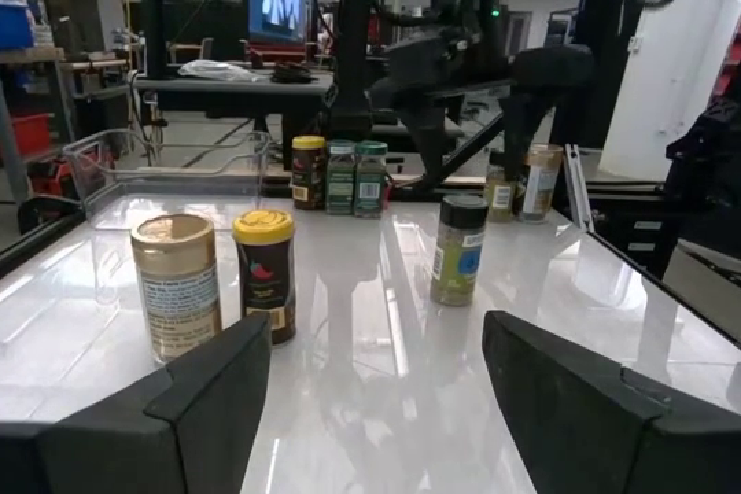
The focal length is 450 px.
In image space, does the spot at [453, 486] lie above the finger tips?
No

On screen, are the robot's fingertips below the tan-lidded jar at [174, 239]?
Yes

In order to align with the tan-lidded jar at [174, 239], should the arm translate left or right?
Left

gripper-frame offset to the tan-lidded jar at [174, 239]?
Left: 4.8 inches; down: 1.6 inches; forward: 7.5 inches

